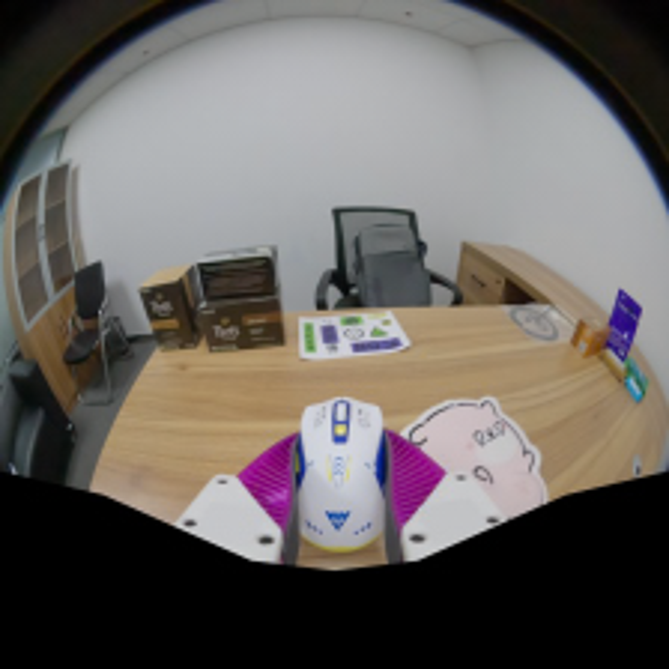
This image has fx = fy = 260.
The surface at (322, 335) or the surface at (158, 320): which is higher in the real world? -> the surface at (158, 320)
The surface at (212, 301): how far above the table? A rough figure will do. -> 10 cm
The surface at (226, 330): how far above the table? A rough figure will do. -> 5 cm
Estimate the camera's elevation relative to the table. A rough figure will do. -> 28 cm
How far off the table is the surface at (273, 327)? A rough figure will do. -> 4 cm
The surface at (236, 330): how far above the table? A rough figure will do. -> 5 cm
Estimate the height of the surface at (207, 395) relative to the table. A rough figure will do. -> 0 cm
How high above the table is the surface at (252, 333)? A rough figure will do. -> 4 cm
